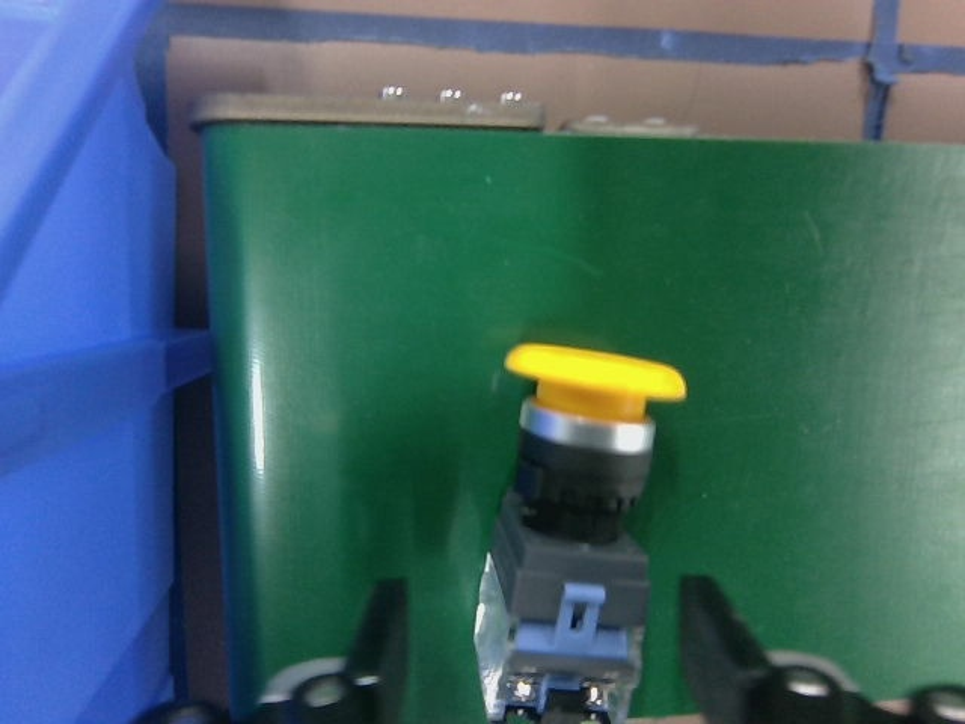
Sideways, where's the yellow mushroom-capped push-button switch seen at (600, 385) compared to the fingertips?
Right by 1.3 centimetres.
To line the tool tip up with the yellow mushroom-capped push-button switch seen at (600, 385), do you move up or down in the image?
Up.
